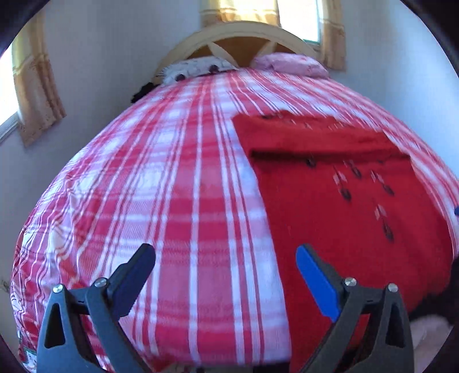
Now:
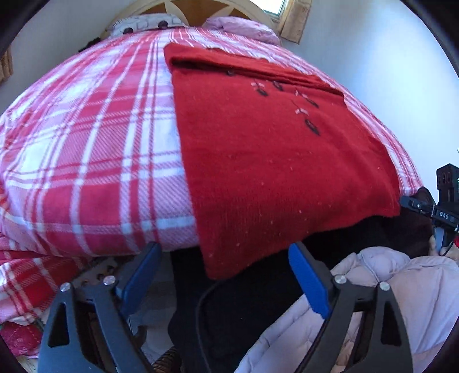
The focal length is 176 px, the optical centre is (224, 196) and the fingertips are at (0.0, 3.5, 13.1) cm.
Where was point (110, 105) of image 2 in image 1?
[199, 227]
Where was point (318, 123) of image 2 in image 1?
[394, 223]
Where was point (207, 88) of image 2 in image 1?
[296, 201]
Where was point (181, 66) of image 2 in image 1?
[260, 158]
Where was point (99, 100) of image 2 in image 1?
[184, 214]
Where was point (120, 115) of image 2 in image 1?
[217, 249]
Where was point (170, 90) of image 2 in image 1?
[259, 206]
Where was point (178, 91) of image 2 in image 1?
[270, 212]
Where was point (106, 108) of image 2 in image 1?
[196, 232]
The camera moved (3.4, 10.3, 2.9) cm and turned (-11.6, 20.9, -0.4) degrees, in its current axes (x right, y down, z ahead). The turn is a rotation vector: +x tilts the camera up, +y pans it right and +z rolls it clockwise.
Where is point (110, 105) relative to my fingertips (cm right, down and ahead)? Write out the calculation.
In image 1: (199, 227)
Lens distortion: too large to triangulate
Depth ≈ 15.4 cm
Right of the camera ≈ -13.5 cm
Down from the camera ≈ -10.7 cm
Offset = (right, down, depth) - fingertips = (-13.5, -10.7, 15.4) - (0.0, 3.5, 13.1) = (-13.5, -14.2, 2.3) cm
Is that point where the fingertips would close? no
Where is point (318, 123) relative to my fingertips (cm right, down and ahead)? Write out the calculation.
In image 1: (394, 223)
Lens distortion: too large to triangulate
Depth ≈ 21.1 cm
Right of the camera ≈ 13.6 cm
Down from the camera ≈ -10.5 cm
Offset = (right, down, depth) - fingertips = (13.6, -10.5, 21.1) - (0.0, 3.5, 13.1) = (13.6, -14.0, 8.0) cm
Is that point where the fingertips would close? no
